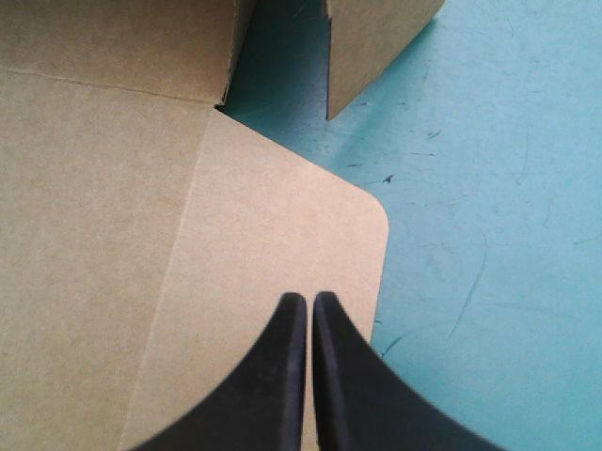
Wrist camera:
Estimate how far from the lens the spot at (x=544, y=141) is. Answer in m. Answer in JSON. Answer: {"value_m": 0.23}
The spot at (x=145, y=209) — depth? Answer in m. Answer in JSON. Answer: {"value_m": 0.23}
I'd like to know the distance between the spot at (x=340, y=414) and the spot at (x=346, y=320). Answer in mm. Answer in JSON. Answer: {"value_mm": 34}
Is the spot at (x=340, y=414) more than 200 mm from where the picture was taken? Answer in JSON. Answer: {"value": false}
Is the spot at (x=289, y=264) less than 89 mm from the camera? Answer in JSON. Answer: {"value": false}
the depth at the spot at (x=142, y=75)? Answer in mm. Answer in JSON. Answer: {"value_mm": 247}
